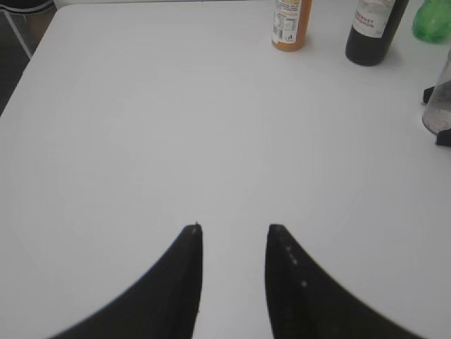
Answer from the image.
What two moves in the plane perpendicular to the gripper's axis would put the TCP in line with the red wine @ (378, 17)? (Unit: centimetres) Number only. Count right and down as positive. [+18.9, -8.7]
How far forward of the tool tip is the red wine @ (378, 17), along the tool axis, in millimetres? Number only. 385
